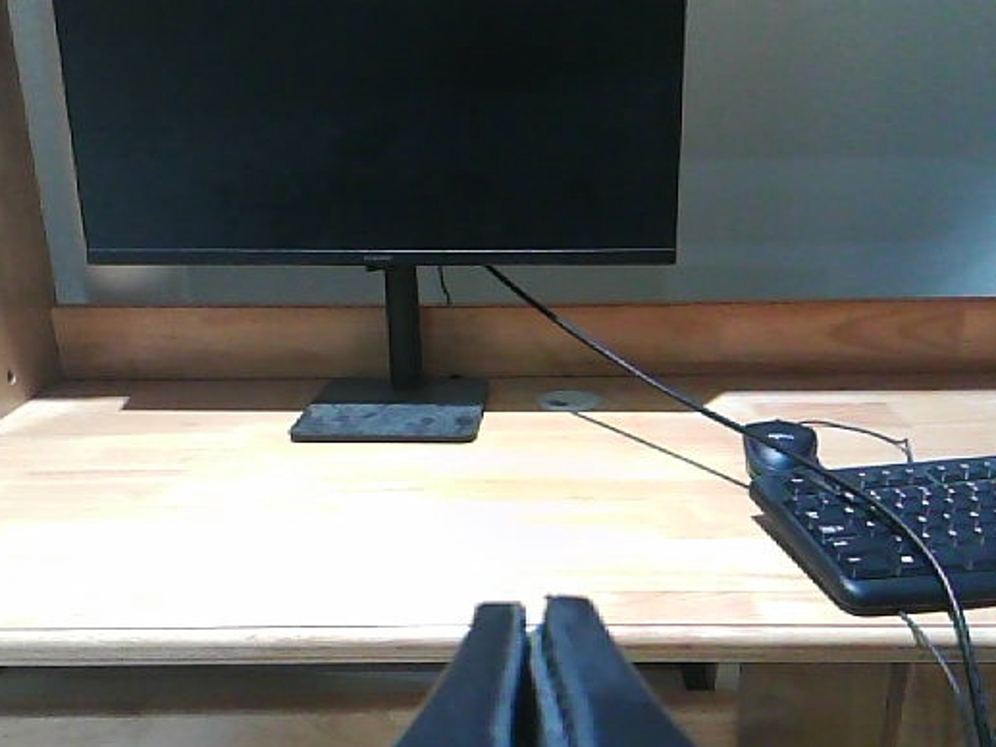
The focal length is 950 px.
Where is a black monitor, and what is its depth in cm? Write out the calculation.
Position in the image: (368, 126)
Edge pixels: (81, 221), (677, 221)
Span in pixels = 677 - 81 = 596 px
Physical span ~ 53.1 cm
Distance from the camera = focal length * physical span / span in pixels = 950 * 53.1 / 596 = 84.6 cm
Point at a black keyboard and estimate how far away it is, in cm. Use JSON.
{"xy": [966, 522], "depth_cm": 63.9}
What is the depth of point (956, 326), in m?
1.046
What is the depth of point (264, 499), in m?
0.754
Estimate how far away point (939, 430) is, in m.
0.889
